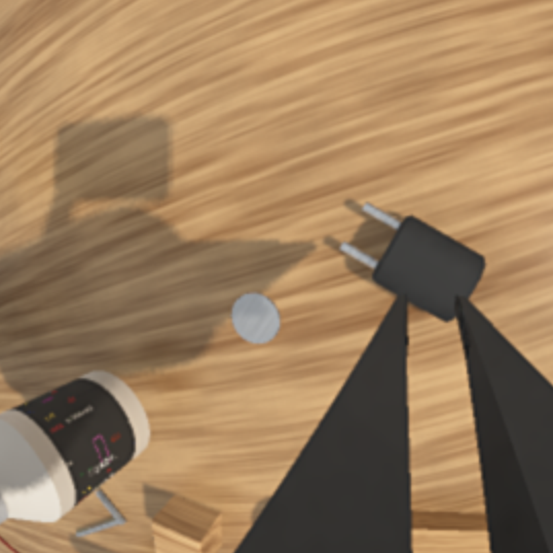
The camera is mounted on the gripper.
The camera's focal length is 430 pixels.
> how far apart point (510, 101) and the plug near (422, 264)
85 millimetres
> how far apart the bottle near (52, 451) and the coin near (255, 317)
123 millimetres
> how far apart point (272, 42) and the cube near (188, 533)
267 millimetres
